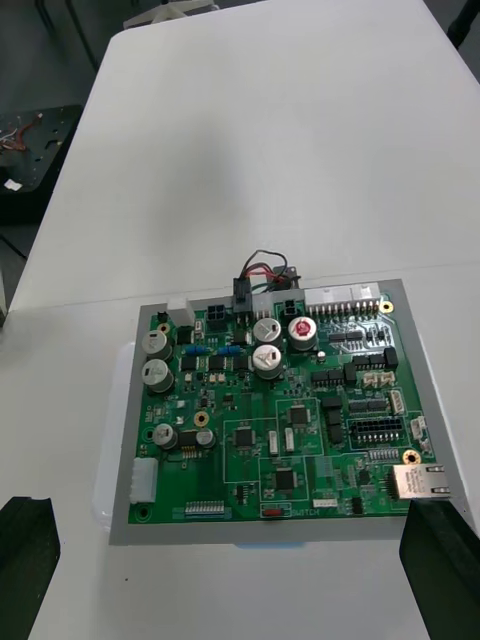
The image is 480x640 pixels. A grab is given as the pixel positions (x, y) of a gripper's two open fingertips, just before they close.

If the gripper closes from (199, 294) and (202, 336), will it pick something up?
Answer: No

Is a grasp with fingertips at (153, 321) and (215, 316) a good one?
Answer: Yes

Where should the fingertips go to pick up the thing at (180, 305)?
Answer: [[163, 321], [205, 314]]

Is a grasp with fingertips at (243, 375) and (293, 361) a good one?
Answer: Yes

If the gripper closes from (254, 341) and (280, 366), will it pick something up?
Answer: No

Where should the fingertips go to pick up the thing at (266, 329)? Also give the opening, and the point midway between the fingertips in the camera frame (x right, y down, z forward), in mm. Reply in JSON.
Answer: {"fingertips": [[238, 330], [298, 378]], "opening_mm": 54, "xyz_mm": [22, 21, 258]}

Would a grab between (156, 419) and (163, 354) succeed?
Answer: No

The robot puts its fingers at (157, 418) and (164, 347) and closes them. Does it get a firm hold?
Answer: No

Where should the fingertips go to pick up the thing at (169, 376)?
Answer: [[130, 381], [193, 378]]

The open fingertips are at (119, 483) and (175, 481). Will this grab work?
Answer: Yes

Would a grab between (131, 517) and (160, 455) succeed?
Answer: No

